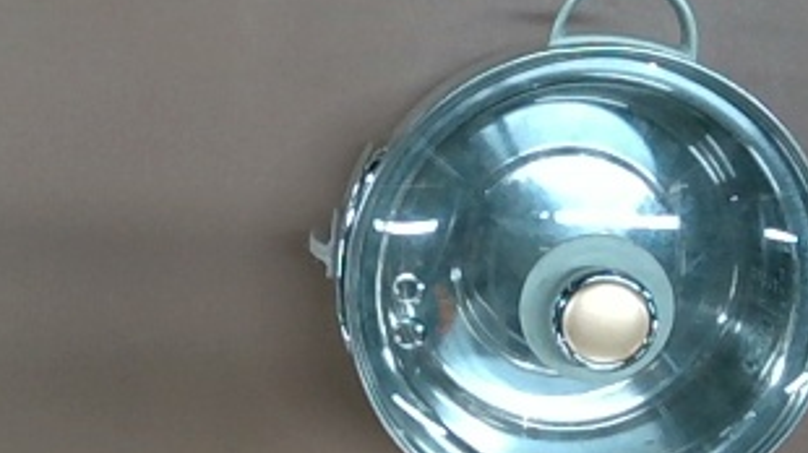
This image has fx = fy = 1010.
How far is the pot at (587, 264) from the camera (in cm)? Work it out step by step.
True size ≈ 24.1 cm
Opposite edges: (392, 434), (790, 135)
Size in the image = √((790 - 392)² + (434 - 135)²) = 498 px
Depth = focal length × true size / size in the image = 1010 × 24.1 / 498 = 48.9 cm
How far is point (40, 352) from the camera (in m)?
0.65
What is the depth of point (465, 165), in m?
0.53
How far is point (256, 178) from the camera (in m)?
0.62
